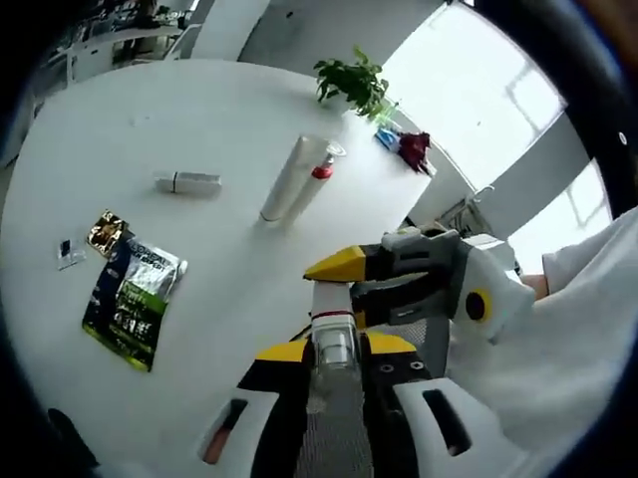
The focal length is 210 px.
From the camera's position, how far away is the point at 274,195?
11.30 inches

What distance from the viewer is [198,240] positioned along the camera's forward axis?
0.273 m

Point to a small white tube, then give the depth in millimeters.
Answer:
[187, 182], 281 millimeters

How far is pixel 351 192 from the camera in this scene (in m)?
0.562

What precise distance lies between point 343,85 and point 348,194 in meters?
0.635

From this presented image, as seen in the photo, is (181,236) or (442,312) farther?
(181,236)

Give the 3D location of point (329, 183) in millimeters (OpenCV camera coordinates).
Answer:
(15, -141, 527)

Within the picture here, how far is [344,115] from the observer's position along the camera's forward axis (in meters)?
0.995

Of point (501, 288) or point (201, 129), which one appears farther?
point (201, 129)

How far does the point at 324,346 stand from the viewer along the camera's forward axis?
101 millimetres

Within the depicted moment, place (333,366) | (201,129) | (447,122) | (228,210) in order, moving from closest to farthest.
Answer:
1. (333,366)
2. (228,210)
3. (201,129)
4. (447,122)

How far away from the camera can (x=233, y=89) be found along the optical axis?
1.892ft

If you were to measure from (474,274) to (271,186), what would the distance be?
0.382 m

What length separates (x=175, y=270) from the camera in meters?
0.230

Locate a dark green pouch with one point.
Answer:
(130, 302)

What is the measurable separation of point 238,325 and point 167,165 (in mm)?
311

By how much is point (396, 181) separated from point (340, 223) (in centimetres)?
48.3

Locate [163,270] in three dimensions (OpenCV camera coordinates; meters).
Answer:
(-0.211, 0.042, 0.219)

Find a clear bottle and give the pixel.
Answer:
(330, 324)

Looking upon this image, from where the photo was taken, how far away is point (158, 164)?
0.935 ft
